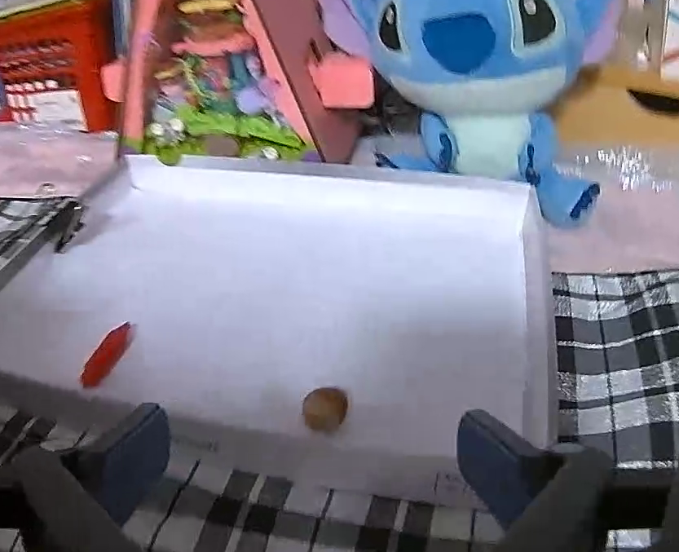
[request] which of point <509, 302> and point <143, 23> does the camera see from farther away
[reply] point <143, 23>
[request] Kindly provide the distance between point <509, 302> and the tray at <327, 272>.
[reply] 0.107 metres
[request] For this image, determine the depth of point <157, 112>.
[reply] 0.454 metres
[request] What depth would a depth sensor at the camera report for point <532, 50>?
[reply] 0.349 metres
[request] Camera-to-tray at <327, 272> range?
[reply] 0.359 metres
